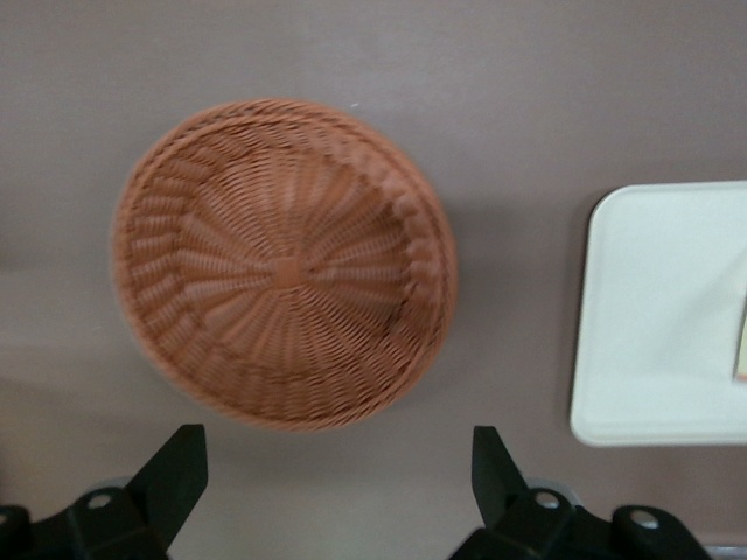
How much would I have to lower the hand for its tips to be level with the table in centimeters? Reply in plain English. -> The tool tip's height over the table is 28 centimetres.
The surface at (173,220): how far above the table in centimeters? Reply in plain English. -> Relative to the table, the height of the surface at (173,220) is 2 centimetres.
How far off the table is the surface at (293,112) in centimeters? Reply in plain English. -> Relative to the table, the height of the surface at (293,112) is 6 centimetres.
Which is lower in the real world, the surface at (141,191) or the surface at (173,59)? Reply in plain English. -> Of the surface at (141,191) and the surface at (173,59), the surface at (173,59) is lower.
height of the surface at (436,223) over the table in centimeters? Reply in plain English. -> Relative to the table, the height of the surface at (436,223) is 6 centimetres.
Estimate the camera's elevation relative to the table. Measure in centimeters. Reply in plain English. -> The camera is 41 centimetres above the table.
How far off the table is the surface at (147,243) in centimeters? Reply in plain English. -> The surface at (147,243) is 4 centimetres above the table.
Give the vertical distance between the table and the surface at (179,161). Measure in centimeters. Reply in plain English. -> Relative to the table, the height of the surface at (179,161) is 4 centimetres.
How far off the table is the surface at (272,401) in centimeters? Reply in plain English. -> The surface at (272,401) is 3 centimetres above the table.
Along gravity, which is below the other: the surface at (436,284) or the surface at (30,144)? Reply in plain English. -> The one that's lower is the surface at (30,144).
